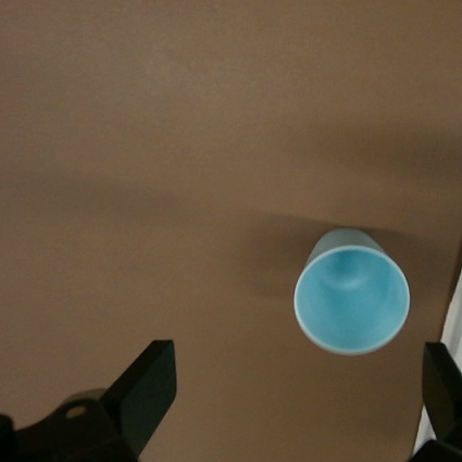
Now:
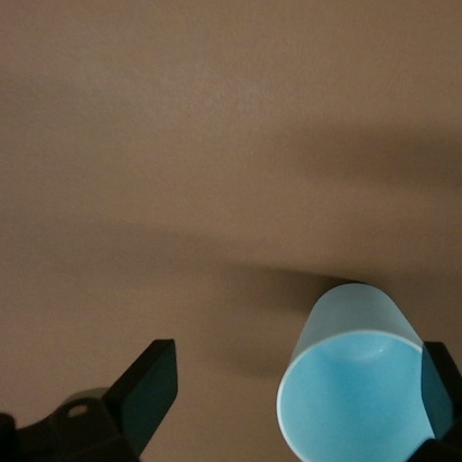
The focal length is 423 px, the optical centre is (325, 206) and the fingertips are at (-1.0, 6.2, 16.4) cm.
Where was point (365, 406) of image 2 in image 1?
[355, 311]
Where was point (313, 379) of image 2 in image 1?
[317, 291]
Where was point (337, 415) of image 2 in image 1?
[334, 314]
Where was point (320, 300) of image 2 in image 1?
[320, 238]
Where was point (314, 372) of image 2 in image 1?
[318, 286]
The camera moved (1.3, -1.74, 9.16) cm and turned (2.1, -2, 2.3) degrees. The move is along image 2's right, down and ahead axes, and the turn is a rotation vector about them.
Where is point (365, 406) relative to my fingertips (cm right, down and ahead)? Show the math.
In image 1: (355, 311)
Lens distortion: small
Corrected for the turn = (355, 311) rotated by (-2.1, 2, -2.3) degrees = (375, 326)
Disparity in y = 326 − 406 = -80 px
Pixels from centre = 326 − 206 = 120 px
Depth = (focal length × move down − pixels from centre × move ahead) ÷ disparity = (423 × (-1.74) − 120 × 9.16) ÷ (-80) = (-736.02 − 1099.2) ÷ (-80) = -1835.22 ÷ (-80) = 22.9 cm
Right of the camera = (x − centre x) × depth ÷ focal length = (365 − 325) × 22.9 ÷ 423 = 2.2 cm
Down from the camera = (y − centre y) × depth ÷ focal length = (406 − 206) × 22.9 ÷ 423 = 10.8 cm
From the fingertips = (right, down, depth) − fingertips = (2.2, 10.8, 22.9) − (-1.0, 6.2, 16.4) = (3.2, 4.6, 6.5) cm
Would the fingertips close on that exact spot? no
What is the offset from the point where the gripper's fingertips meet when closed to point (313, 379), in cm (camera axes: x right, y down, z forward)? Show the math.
In image 1: (317, 291)
Lens distortion: small
Corrected for the turn = (317, 291) rotated by (-2.1, 2, -2.3) degrees = (336, 307)
Disparity in y = 307 − 379 = -72 px
Pixels from centre = 307 − 206 = 101 px
Depth = (focal length × move down − pixels from centre × move ahead) ÷ disparity = (423 × (-1.74) − 101 × 9.16) ÷ (-72) = (-736.02 − 925.16) ÷ (-72) = -1661.18 ÷ (-72) = 23.1 cm
Right of the camera = (x − centre x) × depth ÷ focal length = (313 − 325) × 23.1 ÷ 423 = -0.7 cm
Down from the camera = (y − centre y) × depth ÷ focal length = (379 − 206) × 23.1 ÷ 423 = 9.4 cm
From the fingertips = (right, down, depth) − fingertips = (-0.7, 9.4, 23.1) − (-1.0, 6.2, 16.4) = (0.3, 3.2, 6.7) cm
Would the fingertips close on that exact spot? no
